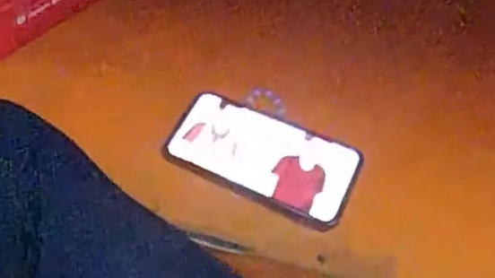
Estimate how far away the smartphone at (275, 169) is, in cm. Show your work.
Edges: (180, 119), (348, 193)
Physical size parallel to the image plane ~ 16.0 cm
Size in the image = sqrt((348 - 180)**2 + (193 - 119)**2) = 184 px
Focal length ~ 610 px
Distance from the camera = focal length * physical size / size in the image = 610 * 16.0 / 184 = 53.0 cm
